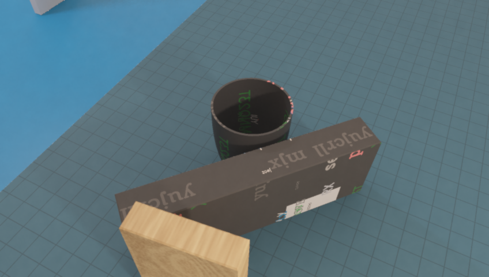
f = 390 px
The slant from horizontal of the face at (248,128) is 77°.
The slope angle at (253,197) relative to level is 90°.
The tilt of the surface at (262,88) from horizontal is 90°.
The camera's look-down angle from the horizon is 49°.
